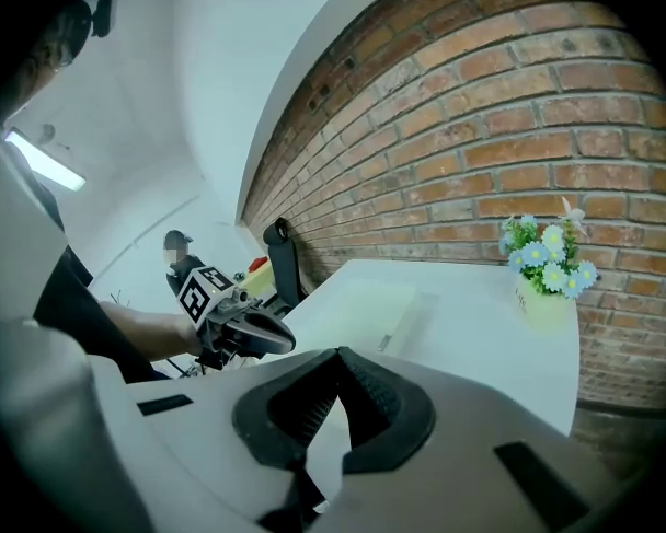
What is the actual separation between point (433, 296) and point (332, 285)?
0.42 meters

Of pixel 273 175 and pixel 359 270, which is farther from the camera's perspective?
pixel 273 175

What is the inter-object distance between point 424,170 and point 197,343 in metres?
0.59

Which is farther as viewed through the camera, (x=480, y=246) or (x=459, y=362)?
(x=480, y=246)

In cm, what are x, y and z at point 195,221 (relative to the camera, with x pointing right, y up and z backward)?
(-210.1, 68.7, -208.7)

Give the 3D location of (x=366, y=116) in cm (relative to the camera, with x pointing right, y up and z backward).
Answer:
(8.8, 40.8, -35.5)

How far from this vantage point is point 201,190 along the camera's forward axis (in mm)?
2082

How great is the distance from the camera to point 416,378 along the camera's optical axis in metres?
0.06

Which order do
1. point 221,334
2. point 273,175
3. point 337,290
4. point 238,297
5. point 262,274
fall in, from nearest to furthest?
1. point 221,334
2. point 238,297
3. point 337,290
4. point 273,175
5. point 262,274

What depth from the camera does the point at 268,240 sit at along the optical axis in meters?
1.26

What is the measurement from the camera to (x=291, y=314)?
0.66 metres

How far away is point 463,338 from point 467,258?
250 mm

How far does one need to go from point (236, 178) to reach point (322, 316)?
109.7cm

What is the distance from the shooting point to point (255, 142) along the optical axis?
23.22 inches

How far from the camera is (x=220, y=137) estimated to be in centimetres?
76.2

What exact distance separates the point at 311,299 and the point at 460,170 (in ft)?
2.16

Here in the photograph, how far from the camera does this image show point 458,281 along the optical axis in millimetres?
372

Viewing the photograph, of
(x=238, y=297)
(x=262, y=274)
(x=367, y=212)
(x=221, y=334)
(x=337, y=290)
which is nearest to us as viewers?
(x=221, y=334)

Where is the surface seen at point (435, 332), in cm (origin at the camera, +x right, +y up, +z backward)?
(21.6, -13.9, -30.3)

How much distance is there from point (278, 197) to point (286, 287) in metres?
0.65

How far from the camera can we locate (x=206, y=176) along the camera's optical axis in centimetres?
192.5

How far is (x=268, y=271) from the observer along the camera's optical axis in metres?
1.73

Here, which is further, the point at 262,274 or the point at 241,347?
the point at 262,274
